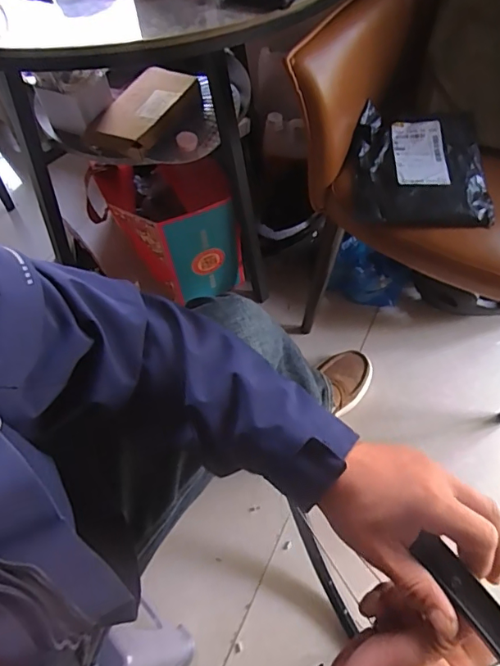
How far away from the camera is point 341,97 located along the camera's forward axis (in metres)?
0.65

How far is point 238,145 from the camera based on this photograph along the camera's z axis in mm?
808

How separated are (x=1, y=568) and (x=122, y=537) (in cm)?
27.2

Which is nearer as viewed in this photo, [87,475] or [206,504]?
[87,475]

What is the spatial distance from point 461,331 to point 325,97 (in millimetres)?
649

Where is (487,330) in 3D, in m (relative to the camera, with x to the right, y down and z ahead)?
(0.526, -0.009, 1.032)

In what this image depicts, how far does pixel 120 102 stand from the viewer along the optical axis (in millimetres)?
791

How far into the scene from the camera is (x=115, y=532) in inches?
19.46

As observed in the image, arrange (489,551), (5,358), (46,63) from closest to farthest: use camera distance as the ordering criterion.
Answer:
(5,358), (489,551), (46,63)

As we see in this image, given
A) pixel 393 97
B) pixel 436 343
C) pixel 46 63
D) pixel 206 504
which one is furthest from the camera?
pixel 436 343

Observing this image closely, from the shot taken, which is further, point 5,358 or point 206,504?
point 206,504

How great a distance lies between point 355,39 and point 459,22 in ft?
0.62

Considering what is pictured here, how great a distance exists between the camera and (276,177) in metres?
1.18

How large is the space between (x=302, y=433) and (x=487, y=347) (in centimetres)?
78.8

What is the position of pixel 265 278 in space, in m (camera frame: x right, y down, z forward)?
(0.036, -0.128, 1.067)

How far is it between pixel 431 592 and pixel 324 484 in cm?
9.8

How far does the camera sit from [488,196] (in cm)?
65.0

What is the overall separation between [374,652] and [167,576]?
21.93 inches

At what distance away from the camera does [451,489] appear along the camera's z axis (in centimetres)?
35.9

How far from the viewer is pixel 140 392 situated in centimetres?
41.0

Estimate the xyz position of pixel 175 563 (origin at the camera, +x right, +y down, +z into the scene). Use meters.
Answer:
(-0.121, 0.380, 0.866)

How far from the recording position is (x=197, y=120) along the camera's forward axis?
788 mm

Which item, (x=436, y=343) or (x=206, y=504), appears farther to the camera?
(x=436, y=343)
